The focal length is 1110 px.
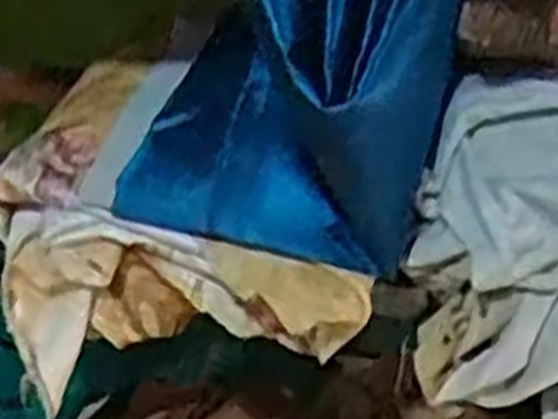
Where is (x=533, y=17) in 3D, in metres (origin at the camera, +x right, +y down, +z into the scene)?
(0.147, -0.111, 0.649)

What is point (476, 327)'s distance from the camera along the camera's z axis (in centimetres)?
64.1

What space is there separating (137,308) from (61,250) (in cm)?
6.2

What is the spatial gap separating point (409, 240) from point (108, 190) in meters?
0.18

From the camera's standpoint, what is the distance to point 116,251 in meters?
0.67

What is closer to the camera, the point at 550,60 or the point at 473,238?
the point at 473,238

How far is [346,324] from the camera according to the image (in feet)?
2.06

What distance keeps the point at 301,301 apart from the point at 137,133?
5.86 inches

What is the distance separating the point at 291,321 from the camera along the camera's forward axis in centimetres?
64.3

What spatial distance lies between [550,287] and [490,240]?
0.140ft

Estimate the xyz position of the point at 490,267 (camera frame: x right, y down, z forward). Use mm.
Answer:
(118, 32, 617)

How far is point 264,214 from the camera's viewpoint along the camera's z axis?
649mm

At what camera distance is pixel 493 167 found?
0.64 m

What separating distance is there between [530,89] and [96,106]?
0.28m

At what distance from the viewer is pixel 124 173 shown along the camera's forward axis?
26.25 inches

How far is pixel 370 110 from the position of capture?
630 millimetres

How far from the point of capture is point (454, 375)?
64.9 cm

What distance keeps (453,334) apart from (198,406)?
0.31m

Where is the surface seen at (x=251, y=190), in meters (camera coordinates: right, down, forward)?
(-0.016, -0.011, 0.650)
